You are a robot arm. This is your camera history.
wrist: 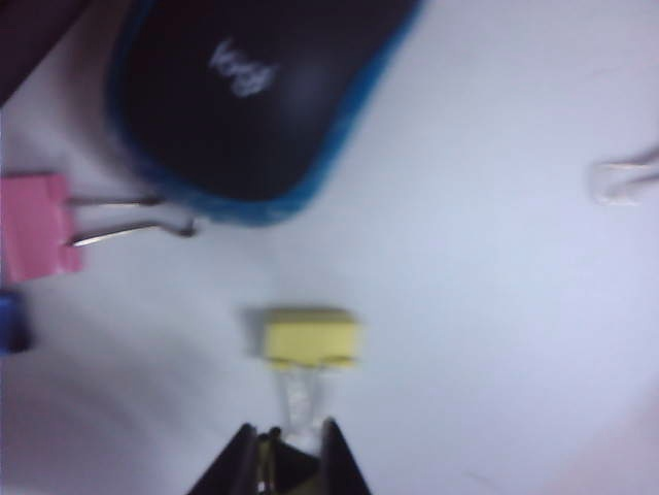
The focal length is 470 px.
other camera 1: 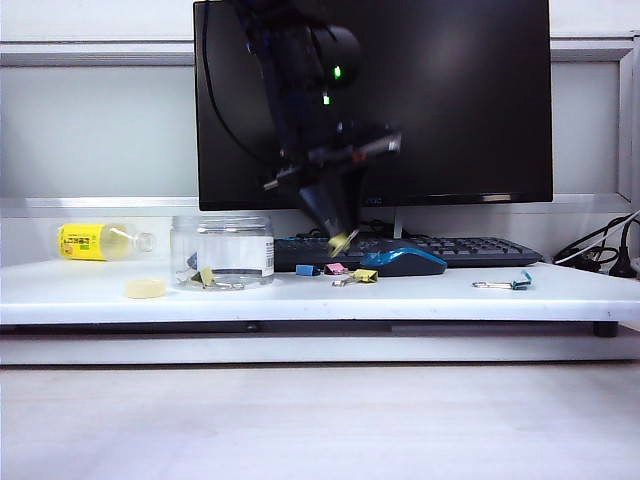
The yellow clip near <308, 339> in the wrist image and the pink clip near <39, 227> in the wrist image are 7 cm apart.
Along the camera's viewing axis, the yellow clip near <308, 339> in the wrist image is 13 cm out.
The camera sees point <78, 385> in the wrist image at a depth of 13 cm.
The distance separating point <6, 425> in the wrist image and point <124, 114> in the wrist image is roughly 9 cm.
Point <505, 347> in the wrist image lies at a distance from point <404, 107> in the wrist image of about 8 cm.
